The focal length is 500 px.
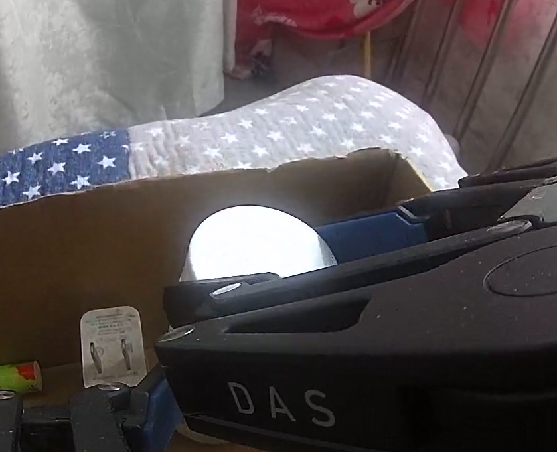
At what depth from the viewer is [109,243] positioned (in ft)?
0.644

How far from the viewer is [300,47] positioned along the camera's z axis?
1181 mm

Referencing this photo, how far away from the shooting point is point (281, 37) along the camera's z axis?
1.181 meters

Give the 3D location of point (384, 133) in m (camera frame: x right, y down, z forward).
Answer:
(0.091, -0.080, 0.415)

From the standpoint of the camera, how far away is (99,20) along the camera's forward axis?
2.513 ft

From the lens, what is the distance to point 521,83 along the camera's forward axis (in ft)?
3.226

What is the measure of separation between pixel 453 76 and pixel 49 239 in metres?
1.163

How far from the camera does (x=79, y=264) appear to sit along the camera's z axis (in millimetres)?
197

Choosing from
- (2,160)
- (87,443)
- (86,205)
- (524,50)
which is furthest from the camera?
(524,50)

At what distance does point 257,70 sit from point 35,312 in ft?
3.667

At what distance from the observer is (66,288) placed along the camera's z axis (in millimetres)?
202

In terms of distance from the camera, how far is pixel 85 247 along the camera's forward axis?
7.59 inches

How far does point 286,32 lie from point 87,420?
3.951ft

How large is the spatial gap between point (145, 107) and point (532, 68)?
0.817m

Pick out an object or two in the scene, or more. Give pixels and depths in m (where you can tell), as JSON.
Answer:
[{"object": "lid", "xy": [249, 249]}, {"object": "box floor", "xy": [59, 381], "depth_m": 0.224}, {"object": "white plug", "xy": [111, 346]}]

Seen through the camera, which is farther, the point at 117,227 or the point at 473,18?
the point at 473,18

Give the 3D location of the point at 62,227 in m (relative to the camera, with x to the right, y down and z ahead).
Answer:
(-0.085, 0.000, 0.184)

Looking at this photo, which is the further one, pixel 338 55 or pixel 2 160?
pixel 338 55
